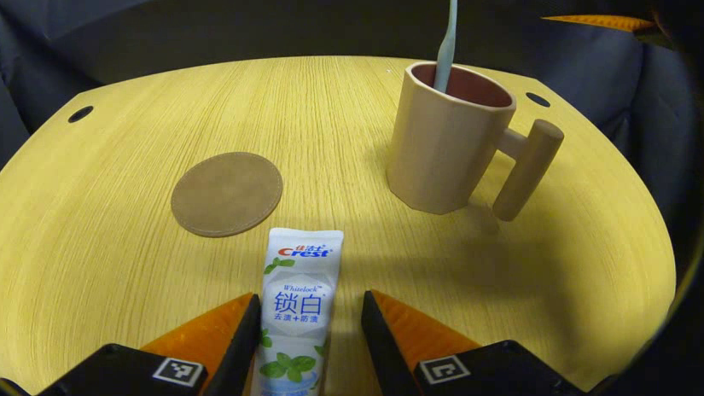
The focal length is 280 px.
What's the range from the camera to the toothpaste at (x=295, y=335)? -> Roughly 4.4 in.
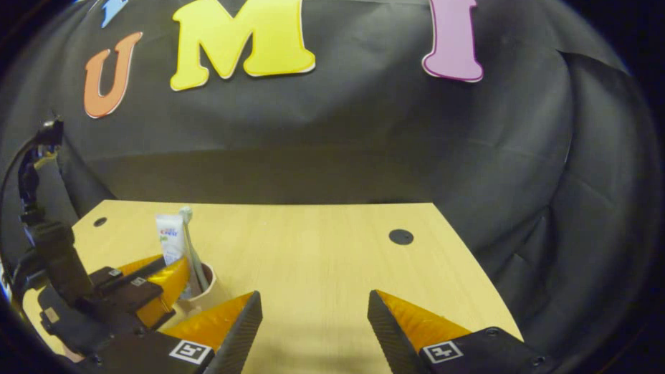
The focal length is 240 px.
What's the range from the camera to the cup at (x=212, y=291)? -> Roughly 8.5 in.
